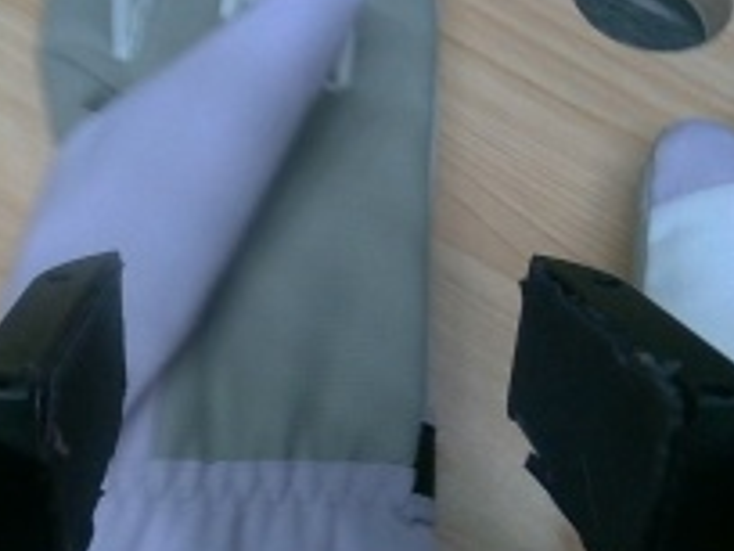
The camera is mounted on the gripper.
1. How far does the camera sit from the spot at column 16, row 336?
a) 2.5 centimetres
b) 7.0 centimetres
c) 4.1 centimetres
b) 7.0 centimetres
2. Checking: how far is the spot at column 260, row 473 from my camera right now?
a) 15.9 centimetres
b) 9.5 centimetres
a) 15.9 centimetres
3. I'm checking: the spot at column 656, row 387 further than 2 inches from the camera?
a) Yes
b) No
a) Yes
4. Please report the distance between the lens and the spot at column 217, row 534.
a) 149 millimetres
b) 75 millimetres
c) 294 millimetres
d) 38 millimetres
a) 149 millimetres
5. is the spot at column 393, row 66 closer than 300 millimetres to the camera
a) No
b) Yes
b) Yes
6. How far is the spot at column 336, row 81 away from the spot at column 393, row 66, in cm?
1.8 centimetres
